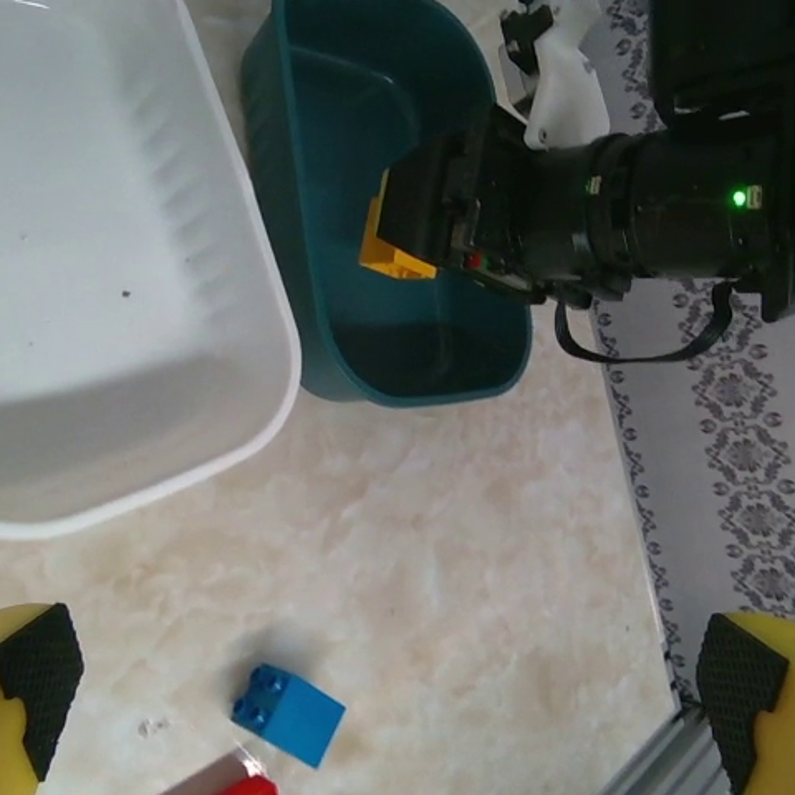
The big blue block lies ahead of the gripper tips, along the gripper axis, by 5.7 inches.
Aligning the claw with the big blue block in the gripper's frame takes 2.0 inches left and 7.6 inches down.
